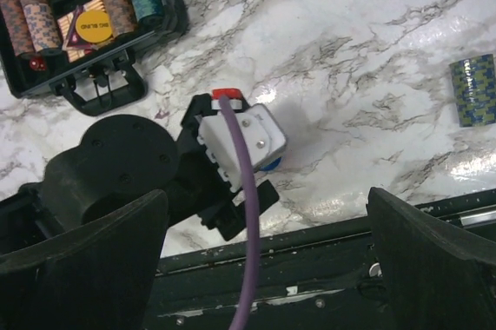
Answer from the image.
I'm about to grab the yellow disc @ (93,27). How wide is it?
approximately 0.045 metres
